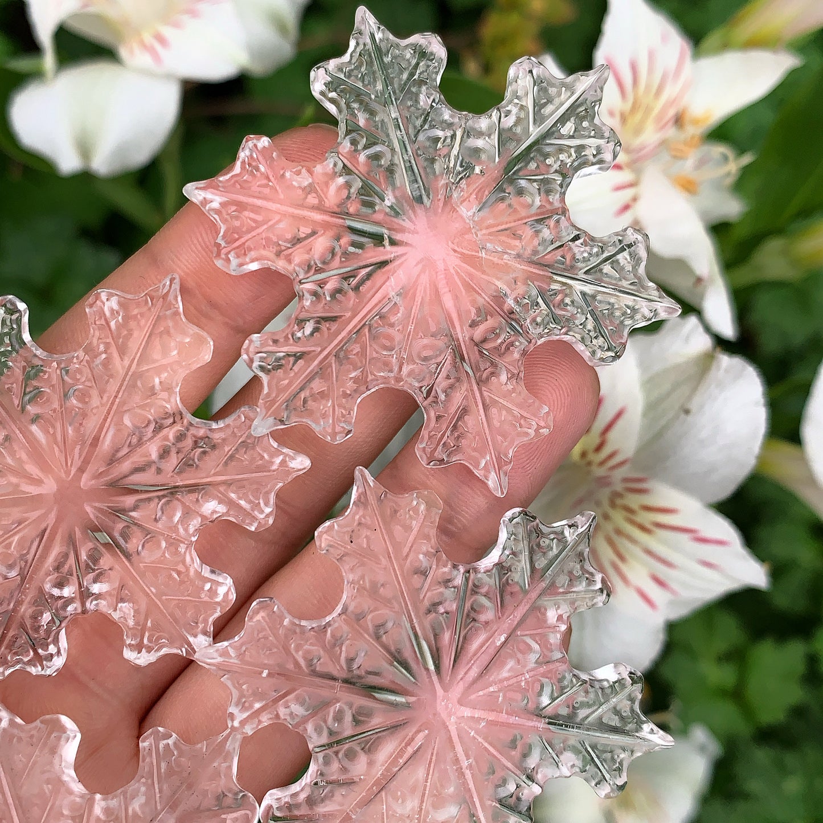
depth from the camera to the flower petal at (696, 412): 20.7 centimetres
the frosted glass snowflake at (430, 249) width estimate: 6.7 centimetres
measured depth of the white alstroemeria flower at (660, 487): 20.9 centimetres
